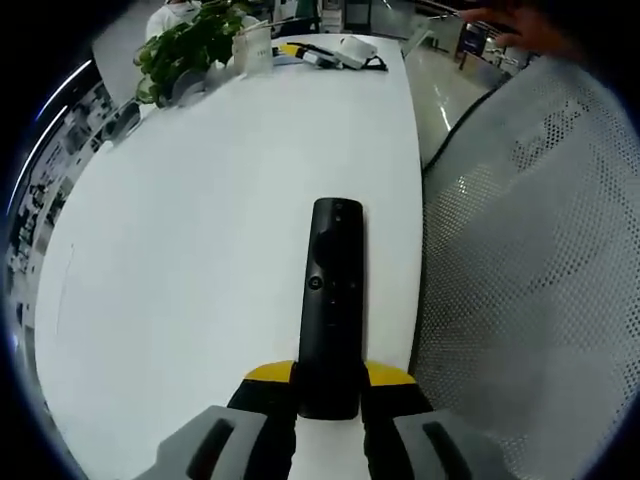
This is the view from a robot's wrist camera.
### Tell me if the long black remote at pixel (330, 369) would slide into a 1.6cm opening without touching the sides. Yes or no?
No.

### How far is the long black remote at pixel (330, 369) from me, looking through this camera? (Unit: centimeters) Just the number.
10.2

